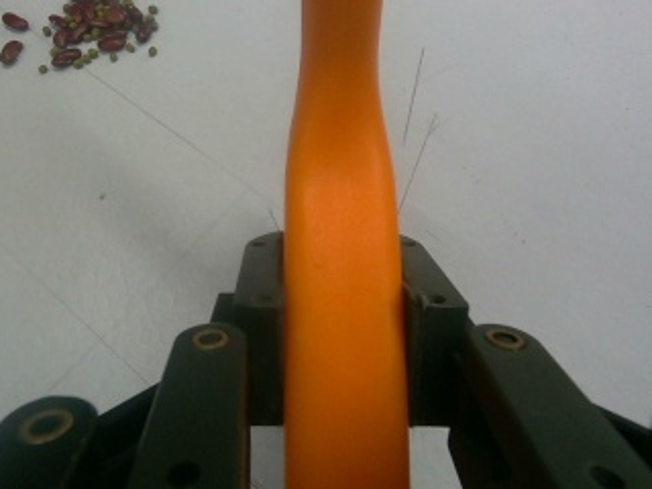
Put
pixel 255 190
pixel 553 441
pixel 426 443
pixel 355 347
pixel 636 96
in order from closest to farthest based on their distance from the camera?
pixel 553 441
pixel 355 347
pixel 426 443
pixel 255 190
pixel 636 96

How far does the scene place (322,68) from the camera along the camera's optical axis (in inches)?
3.63

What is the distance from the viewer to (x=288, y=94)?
0.23 m

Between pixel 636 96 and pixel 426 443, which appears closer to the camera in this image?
pixel 426 443

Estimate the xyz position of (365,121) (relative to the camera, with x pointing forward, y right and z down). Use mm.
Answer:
(92, 8, -25)

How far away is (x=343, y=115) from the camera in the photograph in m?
0.09

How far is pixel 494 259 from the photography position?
203 mm

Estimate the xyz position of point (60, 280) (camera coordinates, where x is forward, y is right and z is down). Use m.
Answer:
(0.181, -0.114, 0.015)

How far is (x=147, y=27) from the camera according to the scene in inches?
9.45

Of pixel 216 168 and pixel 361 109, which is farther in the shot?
pixel 216 168

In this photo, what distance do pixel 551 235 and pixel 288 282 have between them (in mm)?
167

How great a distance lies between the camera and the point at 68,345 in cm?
17.1

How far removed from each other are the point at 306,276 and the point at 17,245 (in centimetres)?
16.8

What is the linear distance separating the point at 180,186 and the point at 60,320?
78mm

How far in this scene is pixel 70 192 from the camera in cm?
19.8

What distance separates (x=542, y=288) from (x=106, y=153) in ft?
0.69

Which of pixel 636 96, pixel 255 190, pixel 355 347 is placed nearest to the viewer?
pixel 355 347

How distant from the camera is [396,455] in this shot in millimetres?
75

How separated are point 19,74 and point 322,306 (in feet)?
0.79

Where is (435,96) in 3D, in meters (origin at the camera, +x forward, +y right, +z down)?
(0.238, 0.057, -0.078)

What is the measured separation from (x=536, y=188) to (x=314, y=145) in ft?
0.54

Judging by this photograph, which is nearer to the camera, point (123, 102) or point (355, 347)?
point (355, 347)

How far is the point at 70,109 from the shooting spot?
21.7 cm
